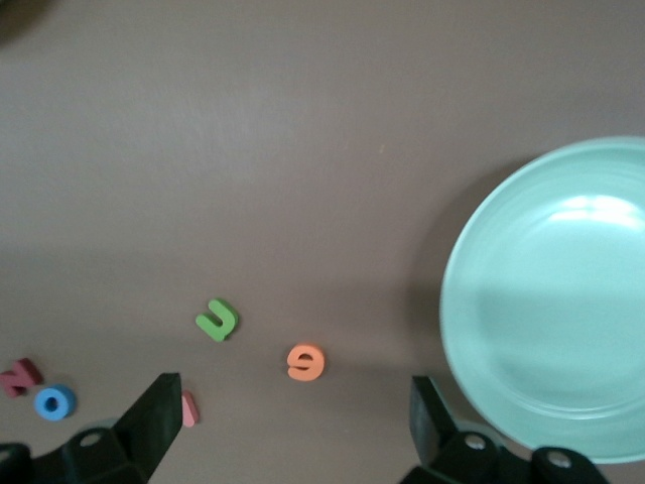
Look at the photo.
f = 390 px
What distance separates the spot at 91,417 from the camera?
29.1 cm, roughly.

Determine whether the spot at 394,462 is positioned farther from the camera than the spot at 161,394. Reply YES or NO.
YES

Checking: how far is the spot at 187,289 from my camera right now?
Roughly 27.8 cm from the viewpoint.

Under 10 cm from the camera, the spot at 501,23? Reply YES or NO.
NO

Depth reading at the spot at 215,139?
Roughly 26.7 cm from the viewpoint.

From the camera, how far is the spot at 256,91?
Depth: 26.3 cm.

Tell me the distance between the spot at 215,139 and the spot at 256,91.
Roughly 4.3 cm.

